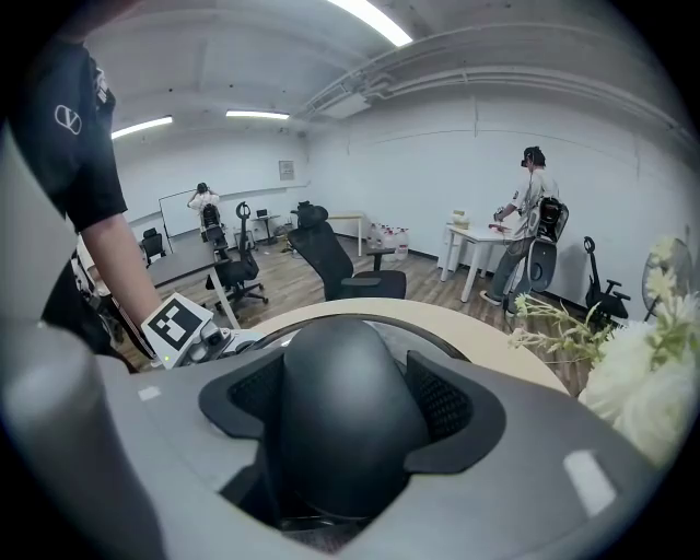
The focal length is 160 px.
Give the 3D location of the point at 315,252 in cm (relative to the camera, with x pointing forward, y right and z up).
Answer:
(118.9, -24.5, 16.3)

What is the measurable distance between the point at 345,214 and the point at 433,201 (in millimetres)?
1542

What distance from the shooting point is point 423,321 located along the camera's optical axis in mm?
499

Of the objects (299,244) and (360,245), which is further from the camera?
(360,245)

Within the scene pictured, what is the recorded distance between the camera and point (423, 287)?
2023mm

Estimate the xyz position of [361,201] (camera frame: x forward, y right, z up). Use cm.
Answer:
(351.7, 28.1, 162.5)

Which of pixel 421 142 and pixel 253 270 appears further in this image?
pixel 421 142

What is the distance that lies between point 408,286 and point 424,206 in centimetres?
148.1

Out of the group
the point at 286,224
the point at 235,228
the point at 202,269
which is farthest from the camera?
the point at 286,224

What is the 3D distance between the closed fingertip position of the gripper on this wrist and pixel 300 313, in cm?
47.2

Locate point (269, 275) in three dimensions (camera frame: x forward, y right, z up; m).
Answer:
(2.573, -1.309, -0.013)

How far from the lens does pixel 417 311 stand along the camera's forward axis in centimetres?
54.5

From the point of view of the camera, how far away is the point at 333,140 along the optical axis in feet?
11.32

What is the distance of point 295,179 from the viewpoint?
447.2 cm

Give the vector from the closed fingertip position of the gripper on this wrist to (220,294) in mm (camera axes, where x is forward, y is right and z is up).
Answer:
(1046, -1048, -116)

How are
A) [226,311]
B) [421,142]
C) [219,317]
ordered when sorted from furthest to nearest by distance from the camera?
[421,142] → [219,317] → [226,311]

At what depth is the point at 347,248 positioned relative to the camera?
3588 mm

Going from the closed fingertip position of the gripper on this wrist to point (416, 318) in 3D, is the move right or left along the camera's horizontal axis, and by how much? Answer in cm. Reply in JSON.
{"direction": "right", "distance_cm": 22.8}

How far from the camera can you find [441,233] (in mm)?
2498

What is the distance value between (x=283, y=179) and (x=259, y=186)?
747 mm

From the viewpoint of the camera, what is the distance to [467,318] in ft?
1.59

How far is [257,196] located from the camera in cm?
392.4

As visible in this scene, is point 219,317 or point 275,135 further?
point 275,135

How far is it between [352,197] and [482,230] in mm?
2822

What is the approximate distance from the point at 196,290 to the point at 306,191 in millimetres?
4124

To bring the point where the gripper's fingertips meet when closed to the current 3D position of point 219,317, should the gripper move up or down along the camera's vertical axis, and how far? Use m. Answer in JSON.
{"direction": "down", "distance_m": 0.459}

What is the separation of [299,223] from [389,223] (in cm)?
244.6
